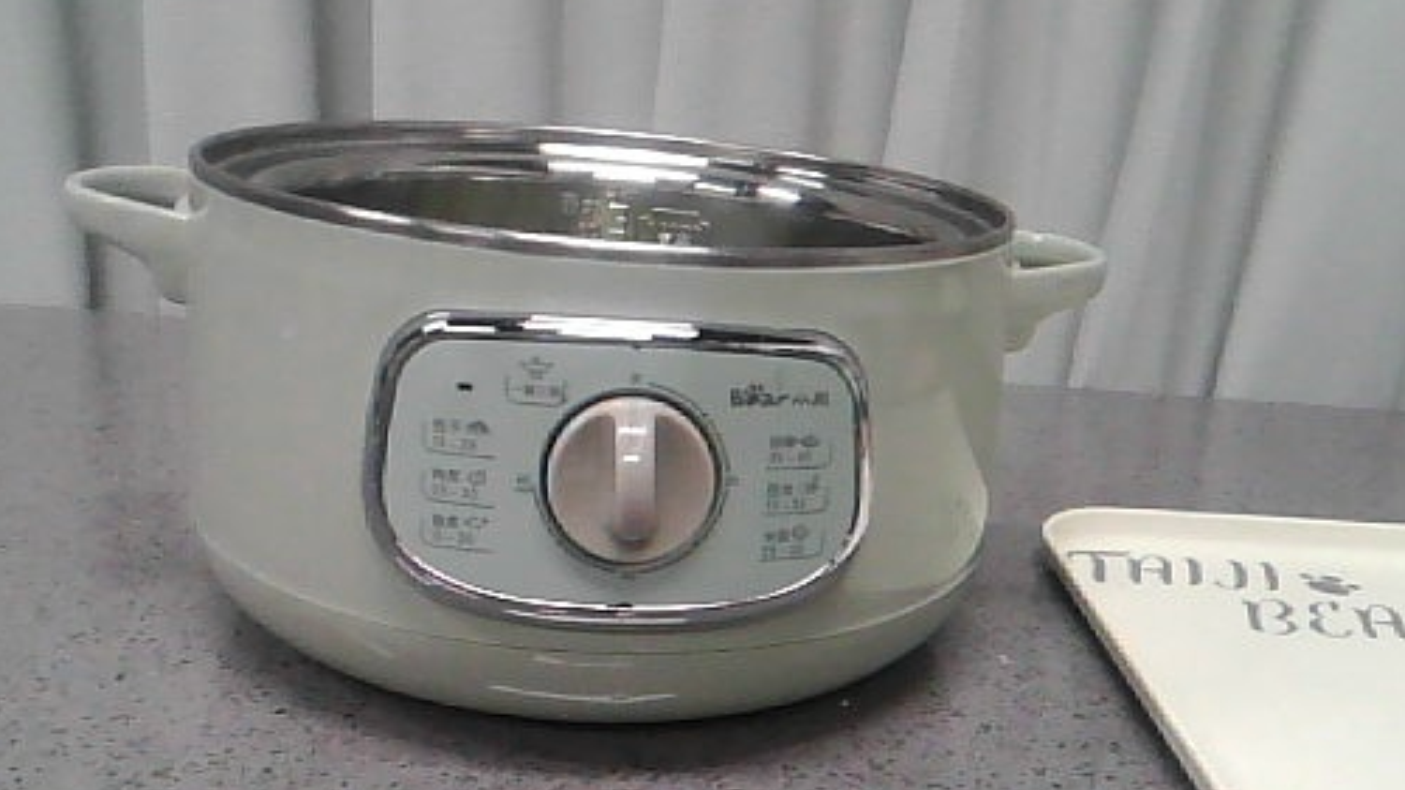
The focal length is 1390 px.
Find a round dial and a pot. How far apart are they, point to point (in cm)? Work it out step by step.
Round dial: pixel (633, 465), depth ≈ 30.6 cm
Pot: pixel (588, 423), depth ≈ 30.8 cm
Offset across the image ≈ 1.4 cm
Depth offset = 30.8 − 30.6 = 0.2 cm
Straight-line distance = √(offset across the image² + depth offset²) = √(1.4² + 0.2²) = 1.4 cm
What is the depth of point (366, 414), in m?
0.32
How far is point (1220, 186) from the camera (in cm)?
76.0
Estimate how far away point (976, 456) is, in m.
0.39
